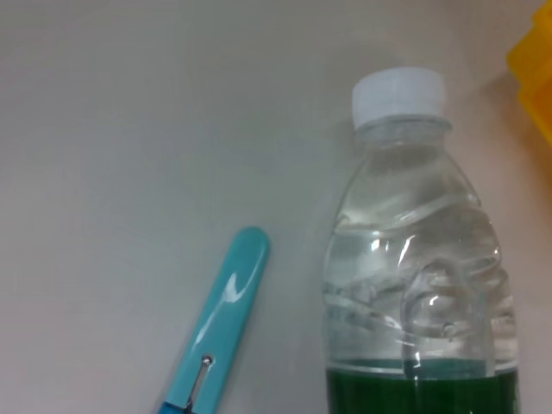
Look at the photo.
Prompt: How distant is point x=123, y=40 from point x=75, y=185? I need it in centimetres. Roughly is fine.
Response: It comes to 6 centimetres.

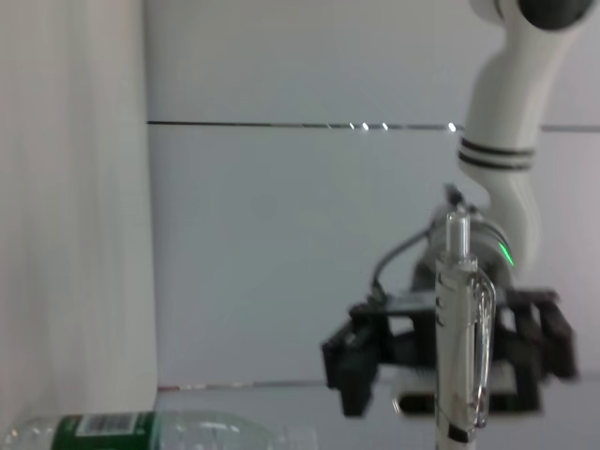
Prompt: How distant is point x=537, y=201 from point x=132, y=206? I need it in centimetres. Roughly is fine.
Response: It comes to 58 centimetres.

